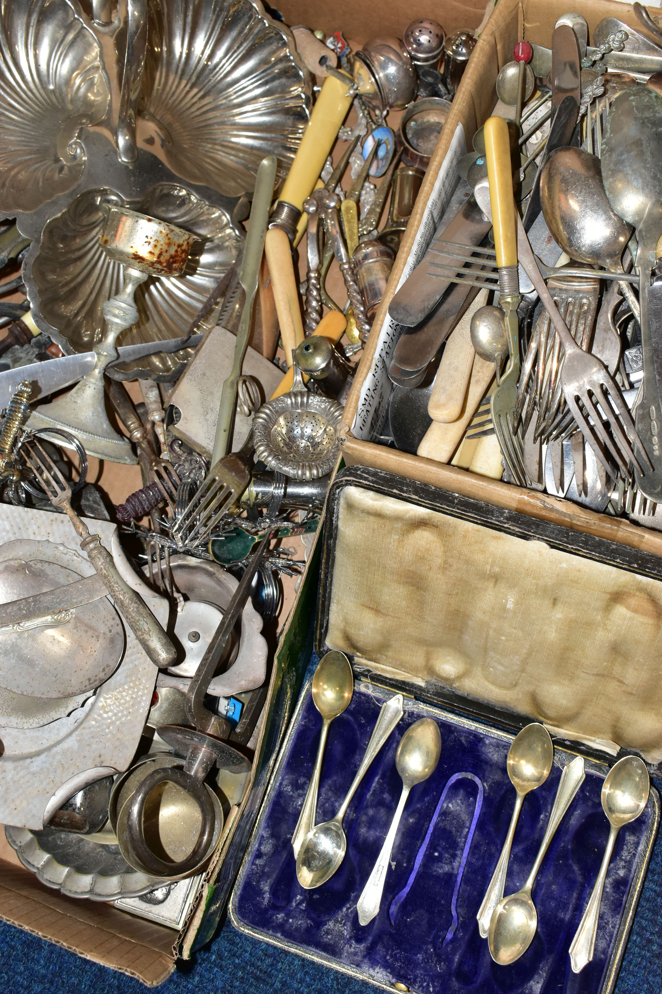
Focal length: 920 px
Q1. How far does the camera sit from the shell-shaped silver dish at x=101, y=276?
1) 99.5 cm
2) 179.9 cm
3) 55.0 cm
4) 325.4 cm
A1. 3)

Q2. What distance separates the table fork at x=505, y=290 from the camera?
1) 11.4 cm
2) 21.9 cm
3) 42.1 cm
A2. 3)

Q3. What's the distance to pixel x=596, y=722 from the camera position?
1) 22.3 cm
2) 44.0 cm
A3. 2)

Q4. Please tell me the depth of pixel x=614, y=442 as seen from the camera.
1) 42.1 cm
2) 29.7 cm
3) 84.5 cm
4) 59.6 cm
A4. 1)

